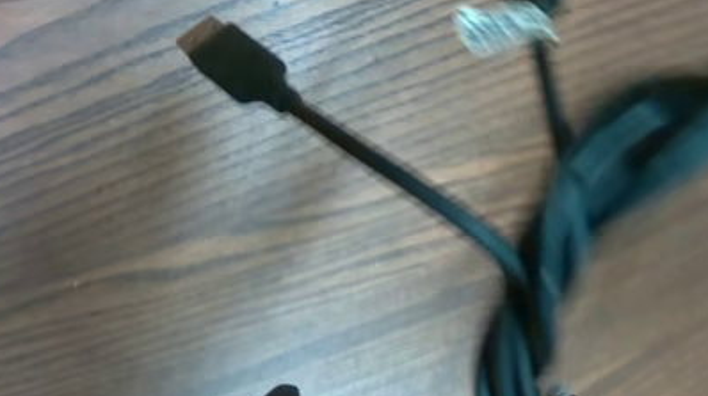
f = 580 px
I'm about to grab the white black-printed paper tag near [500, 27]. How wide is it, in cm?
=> 2.5 centimeters
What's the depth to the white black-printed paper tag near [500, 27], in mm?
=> 327 millimeters
